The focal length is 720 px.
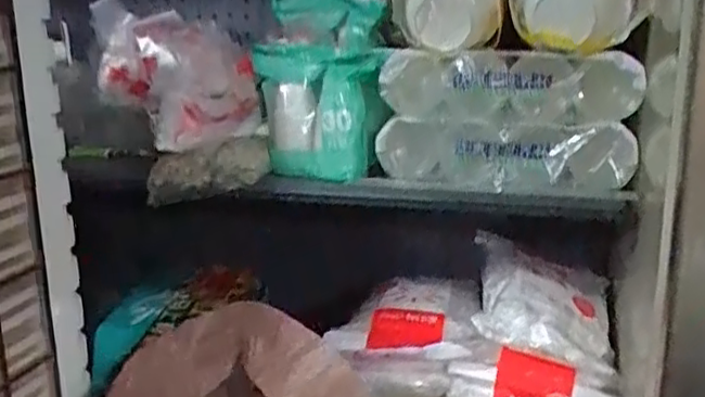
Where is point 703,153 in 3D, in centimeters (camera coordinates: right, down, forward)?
(26.8, -3.4, 55.2)

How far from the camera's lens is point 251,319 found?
0.744 metres

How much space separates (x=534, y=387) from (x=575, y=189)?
0.252 meters

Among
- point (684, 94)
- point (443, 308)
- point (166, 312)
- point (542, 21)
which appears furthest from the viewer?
point (166, 312)

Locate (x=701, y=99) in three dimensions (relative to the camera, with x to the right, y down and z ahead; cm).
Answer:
(26.2, -7.5, 54.3)

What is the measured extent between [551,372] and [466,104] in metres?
0.343

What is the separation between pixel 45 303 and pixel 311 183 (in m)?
0.318

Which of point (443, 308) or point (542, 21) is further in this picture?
point (443, 308)

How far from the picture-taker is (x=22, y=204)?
0.660 meters

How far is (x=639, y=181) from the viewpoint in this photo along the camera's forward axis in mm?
794

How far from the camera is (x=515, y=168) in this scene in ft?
2.613

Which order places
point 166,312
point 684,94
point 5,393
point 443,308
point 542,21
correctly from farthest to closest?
point 166,312 > point 443,308 > point 542,21 > point 5,393 > point 684,94

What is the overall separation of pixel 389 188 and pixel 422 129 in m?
0.077

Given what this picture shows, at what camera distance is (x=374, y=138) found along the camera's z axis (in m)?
0.856

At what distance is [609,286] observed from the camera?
97.9 centimetres

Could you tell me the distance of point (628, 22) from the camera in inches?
29.57

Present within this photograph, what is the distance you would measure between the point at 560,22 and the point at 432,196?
22.9 centimetres

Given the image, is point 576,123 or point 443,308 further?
point 443,308

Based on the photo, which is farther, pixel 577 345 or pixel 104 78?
pixel 104 78

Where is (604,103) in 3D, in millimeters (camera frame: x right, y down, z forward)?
(270, -102, 775)

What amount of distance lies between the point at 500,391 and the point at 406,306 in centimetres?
15.6

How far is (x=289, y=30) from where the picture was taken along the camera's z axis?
861 mm

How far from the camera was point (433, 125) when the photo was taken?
0.834m
